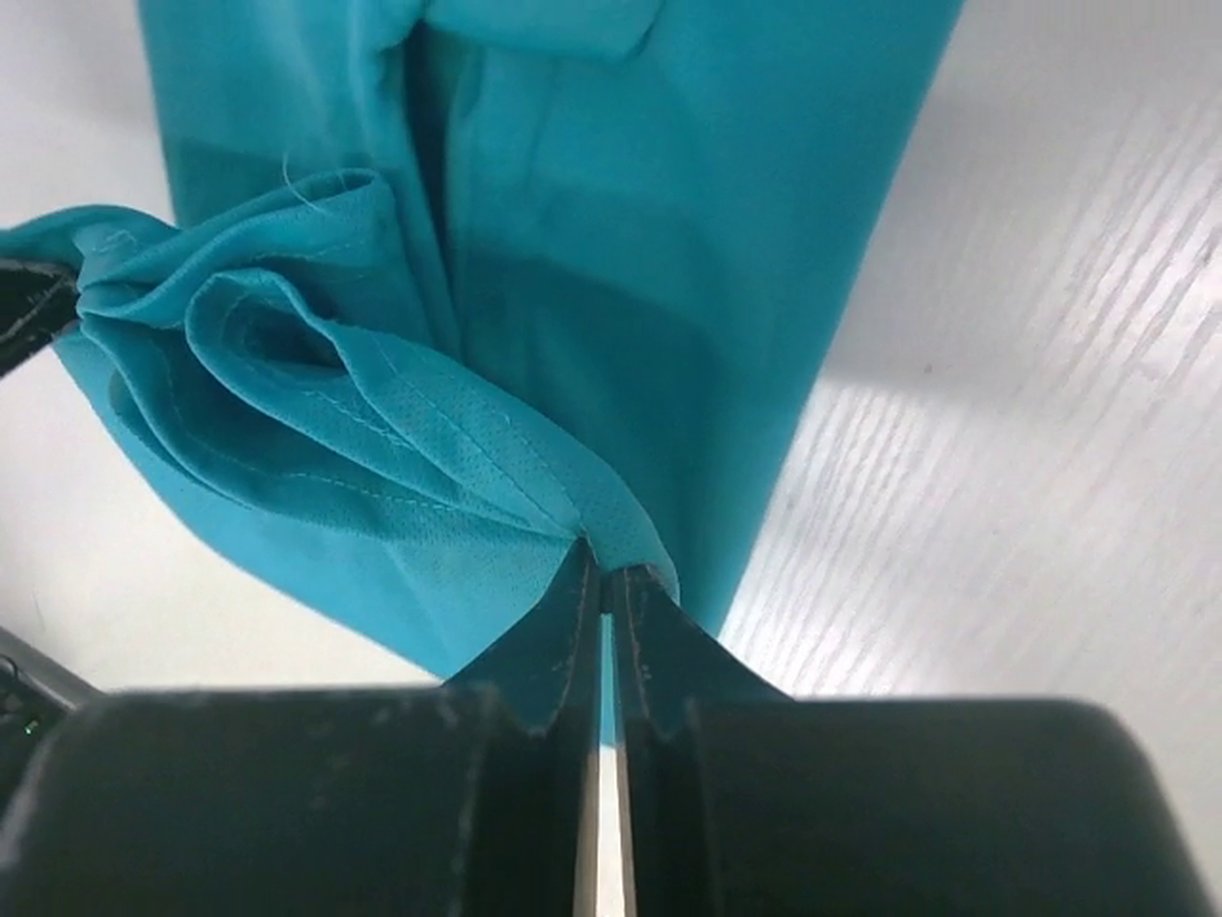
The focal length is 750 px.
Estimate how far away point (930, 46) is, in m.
0.143
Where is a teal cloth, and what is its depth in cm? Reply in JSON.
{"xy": [493, 295], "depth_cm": 20.3}
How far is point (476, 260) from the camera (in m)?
0.201
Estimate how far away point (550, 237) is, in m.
0.191
